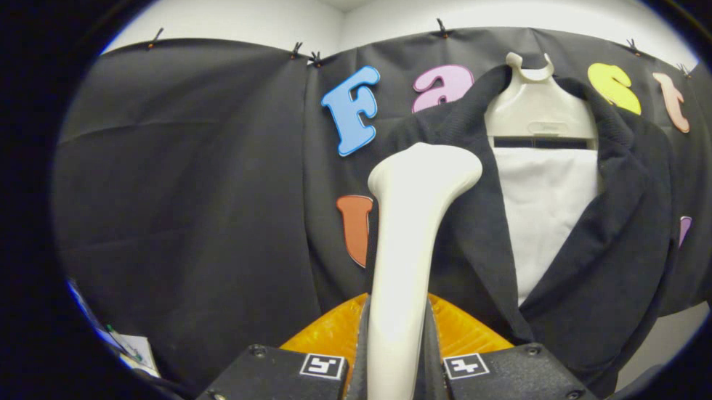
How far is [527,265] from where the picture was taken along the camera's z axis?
18.2 cm

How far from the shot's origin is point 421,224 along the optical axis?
129 mm

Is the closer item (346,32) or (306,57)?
(306,57)

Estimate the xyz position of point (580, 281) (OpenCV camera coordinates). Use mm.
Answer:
(217, 96, 136)

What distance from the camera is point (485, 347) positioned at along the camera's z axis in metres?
0.067

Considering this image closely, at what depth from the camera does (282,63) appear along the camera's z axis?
80.0 centimetres

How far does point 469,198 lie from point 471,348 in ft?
0.561

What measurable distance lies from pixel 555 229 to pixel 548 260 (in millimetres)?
38

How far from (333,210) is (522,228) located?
0.720m

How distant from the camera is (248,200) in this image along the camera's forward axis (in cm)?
75.2

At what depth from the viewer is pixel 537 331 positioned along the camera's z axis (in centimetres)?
15.6

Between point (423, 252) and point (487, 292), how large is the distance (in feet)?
0.462

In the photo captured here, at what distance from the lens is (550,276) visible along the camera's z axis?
158mm

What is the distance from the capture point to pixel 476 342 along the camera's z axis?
0.238 feet

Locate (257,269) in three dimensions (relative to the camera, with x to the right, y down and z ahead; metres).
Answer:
(-0.367, 0.281, 0.759)

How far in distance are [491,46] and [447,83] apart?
0.249 meters

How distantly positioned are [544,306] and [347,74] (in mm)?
1025

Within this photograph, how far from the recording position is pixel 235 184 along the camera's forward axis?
719 millimetres

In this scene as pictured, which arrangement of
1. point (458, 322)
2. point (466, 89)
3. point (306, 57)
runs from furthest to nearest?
point (306, 57)
point (466, 89)
point (458, 322)

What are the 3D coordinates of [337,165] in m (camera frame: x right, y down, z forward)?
(-0.072, -0.149, 0.870)

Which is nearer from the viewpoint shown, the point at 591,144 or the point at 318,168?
the point at 591,144

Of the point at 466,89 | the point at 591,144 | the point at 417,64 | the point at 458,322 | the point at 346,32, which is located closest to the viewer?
the point at 458,322

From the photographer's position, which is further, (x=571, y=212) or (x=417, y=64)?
(x=417, y=64)
